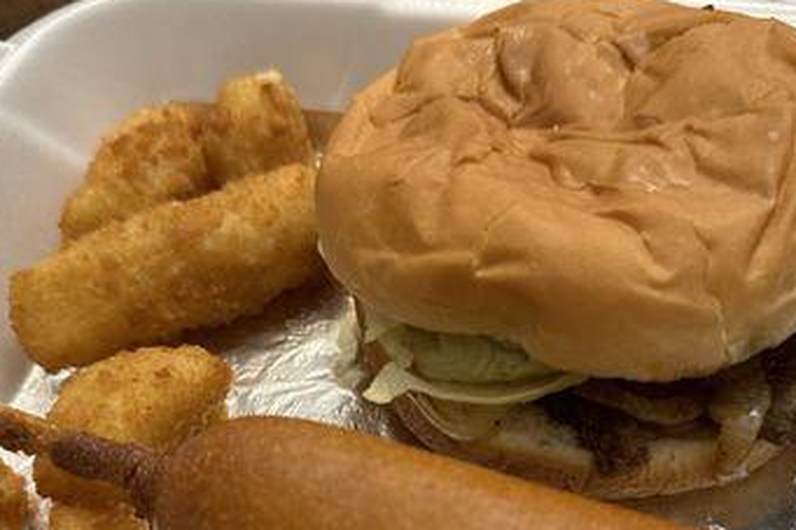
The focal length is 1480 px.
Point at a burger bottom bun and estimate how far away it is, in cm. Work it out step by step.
Position in the image: (570, 458)
Endpoints: (398, 416), (771, 458)
Size in pixels = sqrt((771 - 398)^2 + (458 - 416)^2) = 375 px
Real size: about 7.2 cm
Distance from the camera = focal length * real size / size in pixels = 1480 * 7.2 / 375 = 28.4 cm
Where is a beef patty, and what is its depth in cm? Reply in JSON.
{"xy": [787, 372], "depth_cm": 28.0}
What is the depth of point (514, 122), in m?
0.282
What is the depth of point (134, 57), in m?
0.360
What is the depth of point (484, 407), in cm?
28.5
